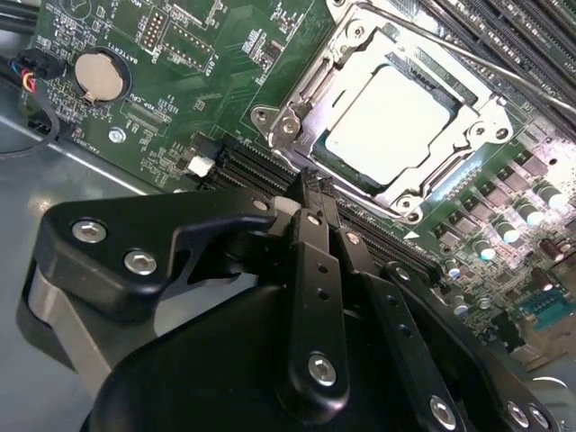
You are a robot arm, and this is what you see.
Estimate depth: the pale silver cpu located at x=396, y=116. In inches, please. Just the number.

5.9

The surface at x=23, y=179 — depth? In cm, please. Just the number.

14.4

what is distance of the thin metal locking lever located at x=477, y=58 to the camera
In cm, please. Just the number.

14.2

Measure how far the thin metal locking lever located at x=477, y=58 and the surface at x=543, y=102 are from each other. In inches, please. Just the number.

1.4

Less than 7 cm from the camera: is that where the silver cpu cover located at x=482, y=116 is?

no

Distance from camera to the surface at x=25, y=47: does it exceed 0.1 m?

yes

